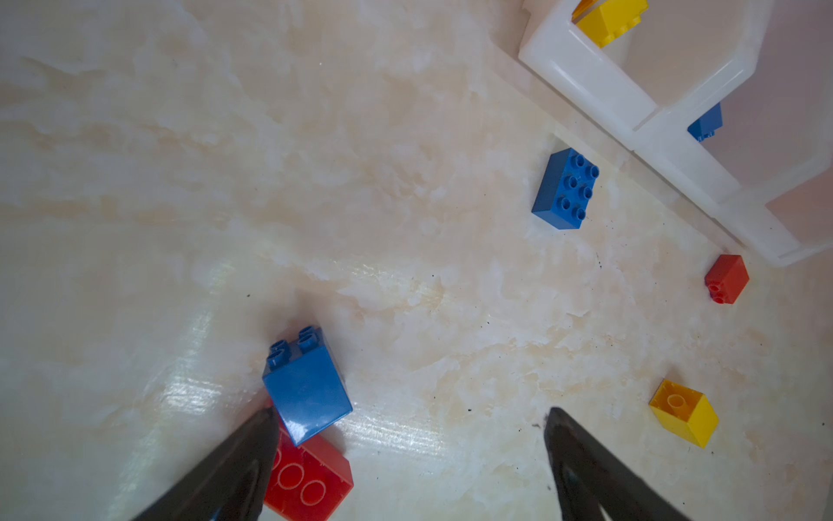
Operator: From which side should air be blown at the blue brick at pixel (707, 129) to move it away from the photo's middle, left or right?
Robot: left
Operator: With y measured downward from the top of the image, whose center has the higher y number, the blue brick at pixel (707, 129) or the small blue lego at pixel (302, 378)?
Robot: the small blue lego
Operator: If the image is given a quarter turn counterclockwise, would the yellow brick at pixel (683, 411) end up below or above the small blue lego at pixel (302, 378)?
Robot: above
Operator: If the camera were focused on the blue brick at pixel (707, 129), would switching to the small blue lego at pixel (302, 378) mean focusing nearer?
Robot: yes
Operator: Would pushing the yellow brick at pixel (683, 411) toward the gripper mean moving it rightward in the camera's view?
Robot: no
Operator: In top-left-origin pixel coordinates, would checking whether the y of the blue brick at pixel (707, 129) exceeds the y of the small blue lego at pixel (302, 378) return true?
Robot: no
